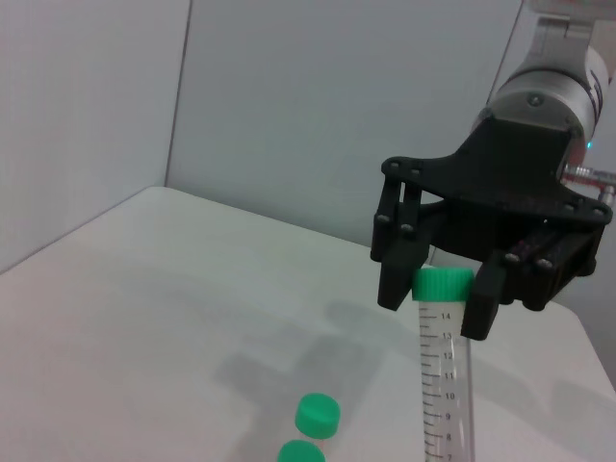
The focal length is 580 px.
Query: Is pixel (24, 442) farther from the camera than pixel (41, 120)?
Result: No
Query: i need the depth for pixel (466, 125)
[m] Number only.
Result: 0.71
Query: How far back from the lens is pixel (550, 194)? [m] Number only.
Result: 0.27
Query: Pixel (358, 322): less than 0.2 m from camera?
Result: No
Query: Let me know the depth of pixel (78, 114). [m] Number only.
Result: 0.55
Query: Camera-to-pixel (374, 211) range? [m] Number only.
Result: 0.77
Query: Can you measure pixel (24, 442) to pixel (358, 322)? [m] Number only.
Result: 0.32
